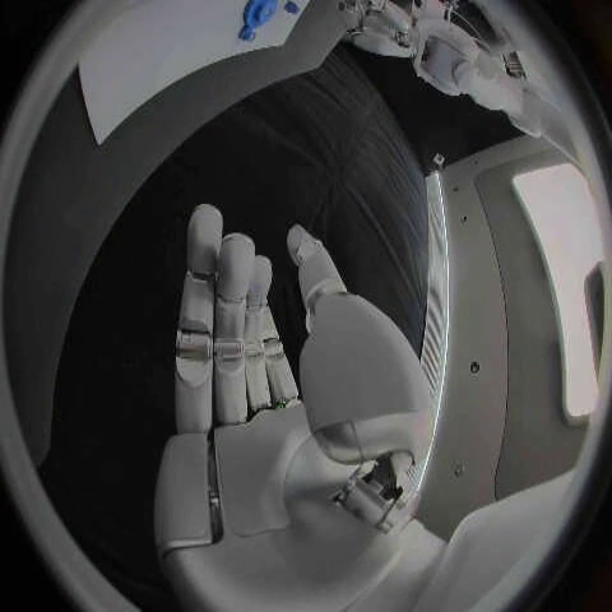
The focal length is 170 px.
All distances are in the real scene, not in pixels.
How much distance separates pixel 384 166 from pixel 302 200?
0.942 metres

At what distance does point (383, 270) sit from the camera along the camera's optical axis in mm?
912

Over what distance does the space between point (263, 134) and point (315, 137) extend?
0.315 metres

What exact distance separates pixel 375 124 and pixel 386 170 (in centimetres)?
46.4

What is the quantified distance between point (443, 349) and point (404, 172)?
4.472ft

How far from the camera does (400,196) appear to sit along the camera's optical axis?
3.833 ft

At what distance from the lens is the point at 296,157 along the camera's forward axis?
66.0 centimetres

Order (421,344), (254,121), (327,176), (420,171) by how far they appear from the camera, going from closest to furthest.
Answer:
1. (254,121)
2. (327,176)
3. (421,344)
4. (420,171)

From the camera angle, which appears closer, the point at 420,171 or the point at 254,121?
the point at 254,121

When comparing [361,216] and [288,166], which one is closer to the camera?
[288,166]

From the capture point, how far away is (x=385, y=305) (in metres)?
0.893

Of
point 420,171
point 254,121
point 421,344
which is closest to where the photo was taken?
point 254,121

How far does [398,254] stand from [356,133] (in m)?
0.755

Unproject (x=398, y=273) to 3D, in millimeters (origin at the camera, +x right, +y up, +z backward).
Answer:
(632, 168, -1003)

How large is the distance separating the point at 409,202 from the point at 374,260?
0.884 m

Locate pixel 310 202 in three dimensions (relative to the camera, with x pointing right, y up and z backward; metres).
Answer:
(0.040, 0.355, -0.683)

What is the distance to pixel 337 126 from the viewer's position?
2.773ft

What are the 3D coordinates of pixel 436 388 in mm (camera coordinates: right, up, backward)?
(1071, -523, -1044)

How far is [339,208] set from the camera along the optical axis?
777 millimetres

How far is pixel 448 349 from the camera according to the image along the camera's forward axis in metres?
1.128

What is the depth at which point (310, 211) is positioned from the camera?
68.0cm

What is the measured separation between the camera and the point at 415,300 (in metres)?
1.094
